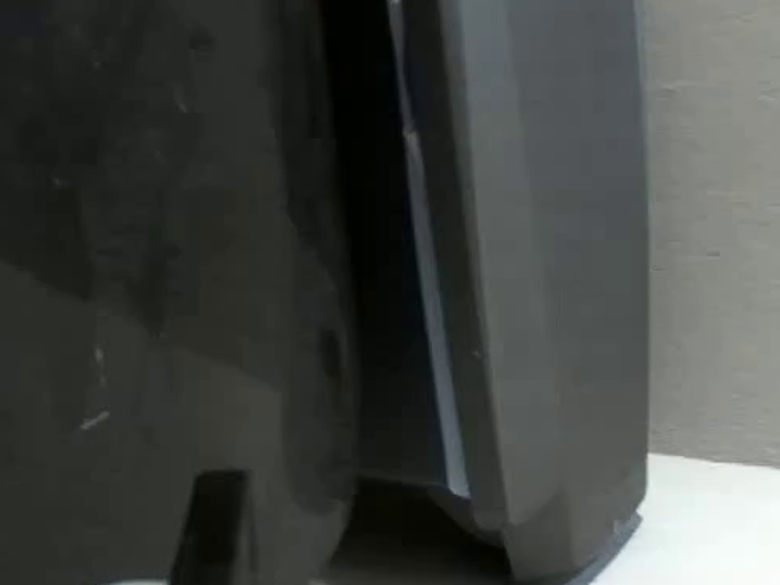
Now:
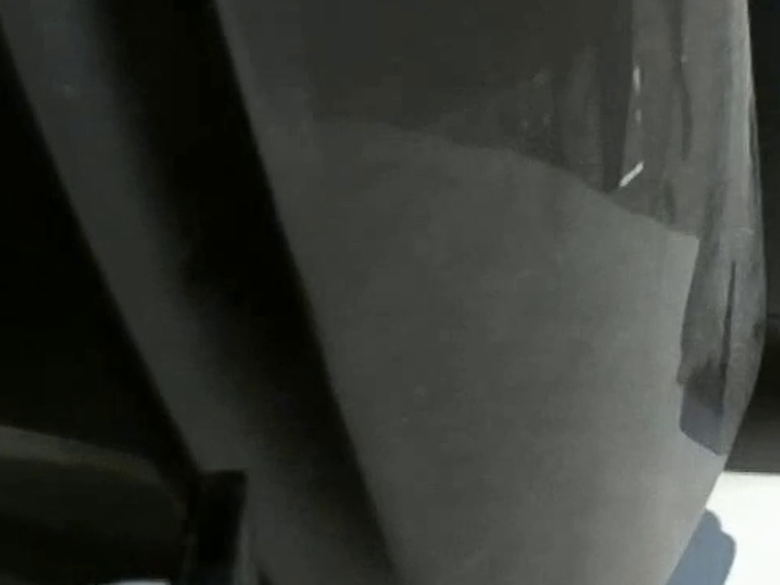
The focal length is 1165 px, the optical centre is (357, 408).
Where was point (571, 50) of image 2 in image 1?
[19, 344]
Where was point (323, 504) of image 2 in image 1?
out of view
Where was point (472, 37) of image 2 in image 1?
out of view
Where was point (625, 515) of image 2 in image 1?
out of view
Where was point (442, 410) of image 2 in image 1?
out of view
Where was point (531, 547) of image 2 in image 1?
out of view
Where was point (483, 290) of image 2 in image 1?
out of view
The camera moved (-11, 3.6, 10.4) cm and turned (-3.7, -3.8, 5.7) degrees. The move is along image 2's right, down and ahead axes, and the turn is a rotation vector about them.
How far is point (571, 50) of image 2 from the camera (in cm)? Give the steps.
Match in image 1: (19, 344)
Lens distortion: small
With the camera's turn undone = (19, 344) rotated by (3.7, 3.8, -5.7) degrees = (92, 300)
Shift in x = 92 − 571 = -479 px
Pixels from centre = 92 − 357 = -265 px
Depth = (focal length × move right − pixels from centre × move ahead) / shift = (1165 × (-11) − (-265) × 10.4) / (-479) = (-12815 − (-2756)) / (-479) = -10059 / (-479) = 21.0 cm
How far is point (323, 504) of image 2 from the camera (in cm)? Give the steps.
Match in image 1: out of view, so can't triangulate
Estimated depth ≈ 18.8 cm
